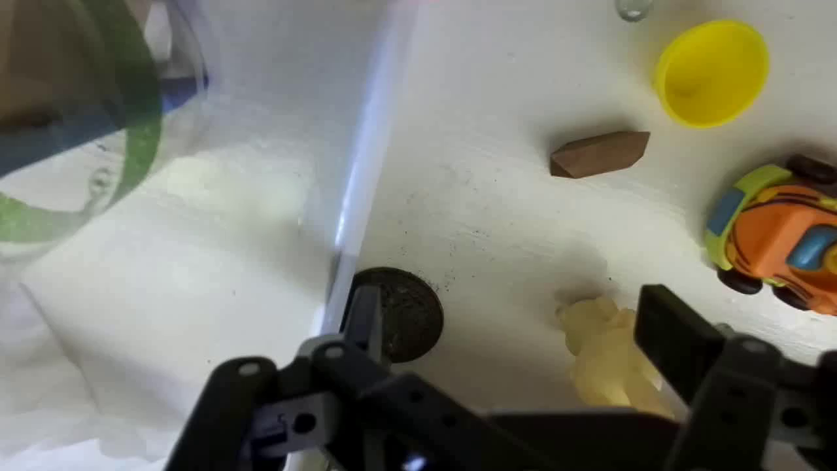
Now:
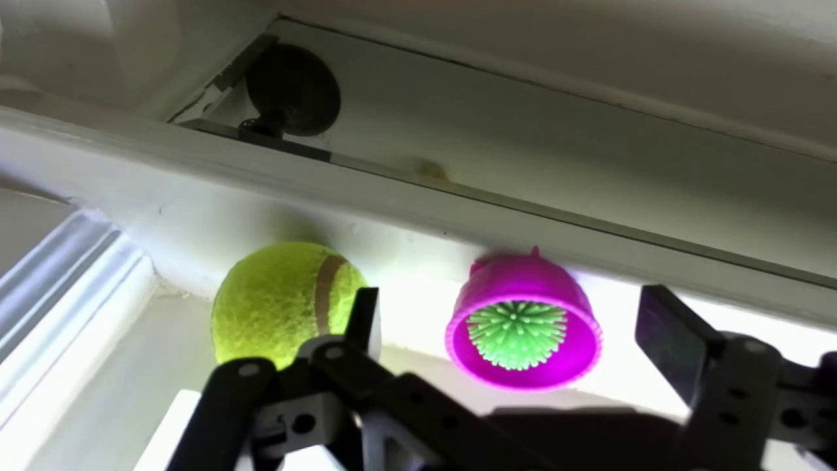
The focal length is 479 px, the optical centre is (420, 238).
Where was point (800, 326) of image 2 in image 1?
out of view
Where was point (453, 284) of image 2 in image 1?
out of view
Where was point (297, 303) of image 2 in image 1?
out of view
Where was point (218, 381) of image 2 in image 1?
on the gripper
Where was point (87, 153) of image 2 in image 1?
out of view
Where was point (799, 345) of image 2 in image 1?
out of view
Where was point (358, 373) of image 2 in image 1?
on the gripper
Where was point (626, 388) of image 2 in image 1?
out of view
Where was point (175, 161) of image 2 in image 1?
out of view
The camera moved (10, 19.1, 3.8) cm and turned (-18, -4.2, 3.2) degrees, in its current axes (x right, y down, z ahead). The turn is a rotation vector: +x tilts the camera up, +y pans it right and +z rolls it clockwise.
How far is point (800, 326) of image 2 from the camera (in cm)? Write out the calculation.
Same point in image 1: out of view, so can't triangulate
Estimated depth ≈ 20.1 cm
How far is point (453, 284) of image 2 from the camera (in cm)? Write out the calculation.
Same point in image 1: out of view, so can't triangulate
Estimated depth ≈ 21.4 cm
